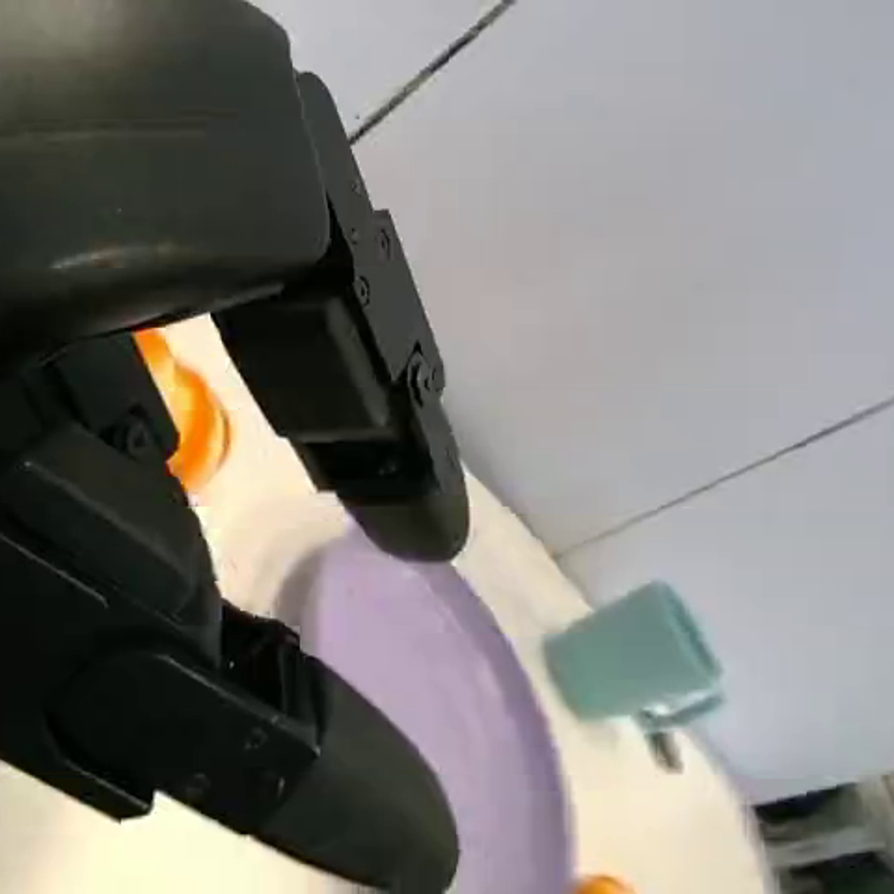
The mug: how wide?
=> I'd estimate 11.2 cm.
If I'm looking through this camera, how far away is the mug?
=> Approximately 51.2 cm.
